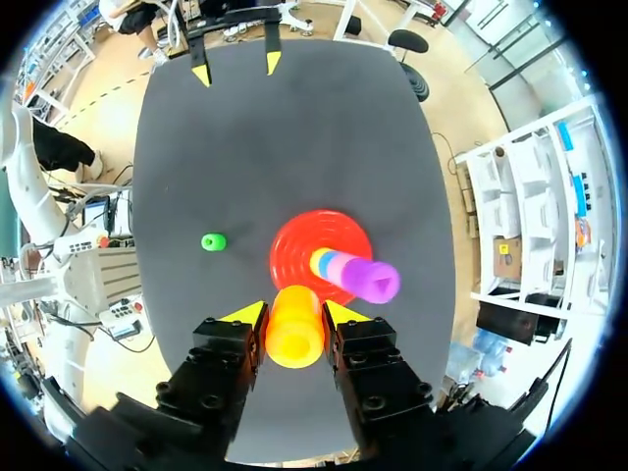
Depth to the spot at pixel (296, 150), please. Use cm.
Approximately 35.4cm.
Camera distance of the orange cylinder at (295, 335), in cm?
Approximately 8.5cm.
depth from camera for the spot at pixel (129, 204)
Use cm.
Approximately 69.8cm.
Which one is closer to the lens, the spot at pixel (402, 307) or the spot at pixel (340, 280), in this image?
The spot at pixel (340, 280).
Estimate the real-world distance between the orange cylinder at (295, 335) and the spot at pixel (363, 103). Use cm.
Approximately 45.1cm.
